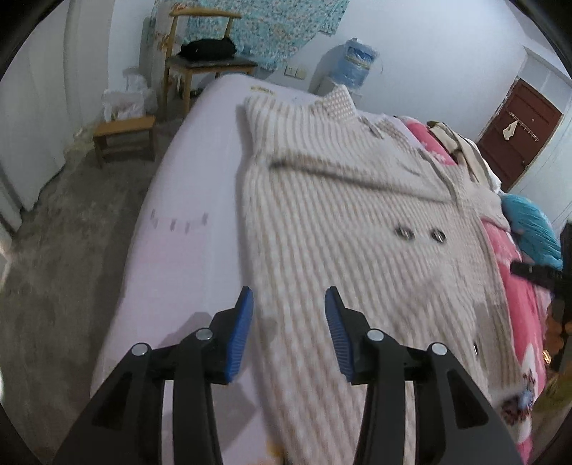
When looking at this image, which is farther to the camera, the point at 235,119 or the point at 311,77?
the point at 311,77

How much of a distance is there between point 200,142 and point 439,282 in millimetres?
331

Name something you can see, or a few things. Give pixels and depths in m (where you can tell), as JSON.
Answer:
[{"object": "ribbed beige cardigan", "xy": [358, 222], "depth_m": 0.224}, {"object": "bed", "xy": [172, 243], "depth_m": 0.161}, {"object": "water jug", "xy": [356, 64]}]

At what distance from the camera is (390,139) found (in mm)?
424

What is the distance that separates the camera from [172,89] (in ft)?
3.619

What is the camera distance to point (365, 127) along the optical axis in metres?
0.404

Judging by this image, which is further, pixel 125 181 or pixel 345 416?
pixel 125 181

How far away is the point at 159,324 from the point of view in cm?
12.7

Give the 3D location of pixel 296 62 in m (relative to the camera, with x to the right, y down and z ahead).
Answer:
(0.090, -1.363, 1.281)

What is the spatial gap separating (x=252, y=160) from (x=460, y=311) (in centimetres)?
29.1

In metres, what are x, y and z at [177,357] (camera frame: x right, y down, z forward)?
(-0.041, 0.044, 0.067)

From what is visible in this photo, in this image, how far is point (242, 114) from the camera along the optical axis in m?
0.308

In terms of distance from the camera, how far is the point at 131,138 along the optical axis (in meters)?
0.767

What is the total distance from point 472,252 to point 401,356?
14.50 inches

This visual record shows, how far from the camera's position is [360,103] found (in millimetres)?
1482

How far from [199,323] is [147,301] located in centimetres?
4.3

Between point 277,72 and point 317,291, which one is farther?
point 277,72

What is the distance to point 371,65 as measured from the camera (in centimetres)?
118.5
